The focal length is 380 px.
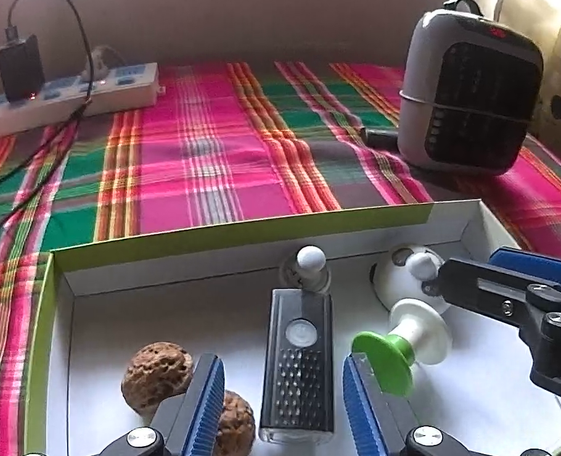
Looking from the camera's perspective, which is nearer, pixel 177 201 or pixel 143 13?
pixel 177 201

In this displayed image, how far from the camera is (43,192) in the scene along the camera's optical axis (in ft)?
0.81

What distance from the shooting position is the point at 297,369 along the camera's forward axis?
13.6cm

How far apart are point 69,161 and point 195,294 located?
0.18 metres

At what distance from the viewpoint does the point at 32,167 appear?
27.2 centimetres

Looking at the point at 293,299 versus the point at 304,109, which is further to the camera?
the point at 304,109

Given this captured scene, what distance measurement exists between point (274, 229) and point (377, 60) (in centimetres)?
49.2

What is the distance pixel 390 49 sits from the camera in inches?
21.83

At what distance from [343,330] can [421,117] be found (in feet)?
0.57

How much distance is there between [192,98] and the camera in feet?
1.23

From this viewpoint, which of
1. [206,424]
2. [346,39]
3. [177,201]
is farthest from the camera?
[346,39]

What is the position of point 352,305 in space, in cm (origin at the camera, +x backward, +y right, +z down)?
(-18.9, 3.7, 3.9)

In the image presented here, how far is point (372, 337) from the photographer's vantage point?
140mm

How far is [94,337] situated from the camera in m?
0.16

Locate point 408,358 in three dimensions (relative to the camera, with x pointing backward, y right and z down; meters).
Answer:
(-0.142, 0.052, 0.052)

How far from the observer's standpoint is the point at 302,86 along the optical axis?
0.42 meters

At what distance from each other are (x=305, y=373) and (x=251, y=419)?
0.088 ft

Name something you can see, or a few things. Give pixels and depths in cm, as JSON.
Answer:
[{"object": "black flashlight", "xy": [297, 373], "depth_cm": 13.6}, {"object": "white round panda-like toy", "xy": [407, 274], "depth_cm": 18.3}, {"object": "grey fan heater", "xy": [468, 95], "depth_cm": 24.4}]
